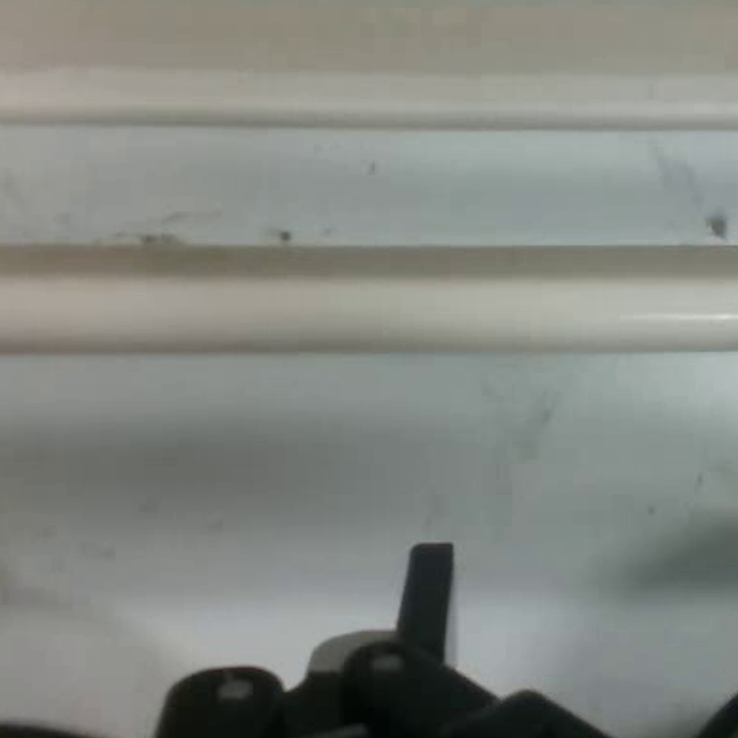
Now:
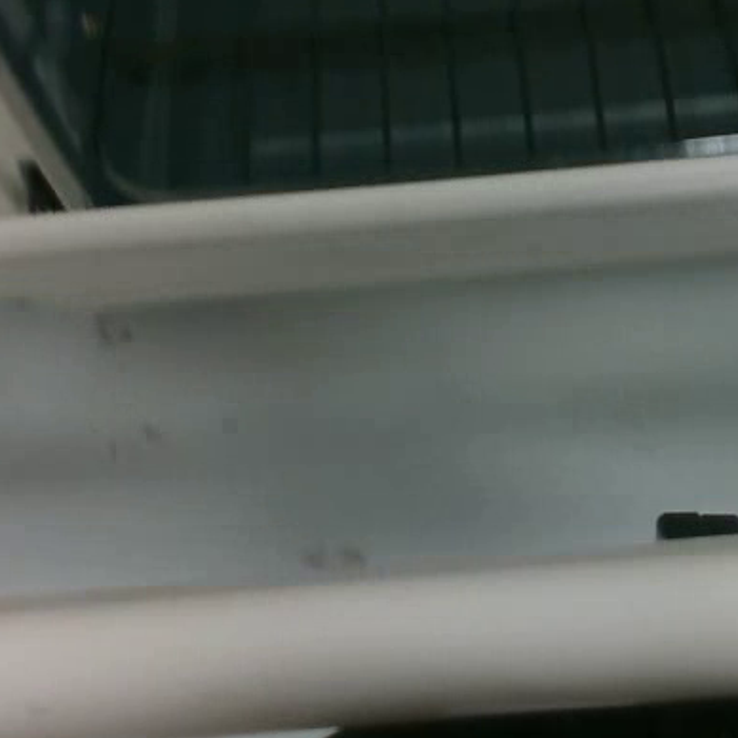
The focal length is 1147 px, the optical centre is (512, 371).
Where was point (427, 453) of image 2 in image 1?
out of view
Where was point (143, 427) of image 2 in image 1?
out of view
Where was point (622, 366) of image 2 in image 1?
out of view
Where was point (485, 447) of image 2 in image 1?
out of view
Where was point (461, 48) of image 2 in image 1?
out of view
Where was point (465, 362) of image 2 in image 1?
out of view
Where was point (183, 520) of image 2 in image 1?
out of view
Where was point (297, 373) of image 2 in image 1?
out of view
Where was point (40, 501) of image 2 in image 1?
out of view
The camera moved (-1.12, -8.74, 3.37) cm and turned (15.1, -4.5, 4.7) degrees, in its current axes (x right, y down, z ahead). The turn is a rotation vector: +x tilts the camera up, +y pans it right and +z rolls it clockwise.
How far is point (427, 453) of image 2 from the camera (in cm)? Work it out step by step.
Match in image 1: out of view, so can't triangulate
Depth: about 38.1 cm
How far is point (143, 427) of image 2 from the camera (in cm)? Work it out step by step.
Match in image 1: out of view, so can't triangulate
Depth: about 39.2 cm
